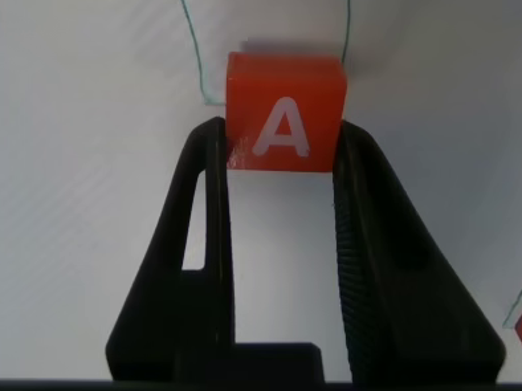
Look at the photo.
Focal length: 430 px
narrower than 1 cm, the block at 288,88? Yes or no? No
Estimate depth: the block at 288,88. The block at 288,88 sits about 10.8 cm away.
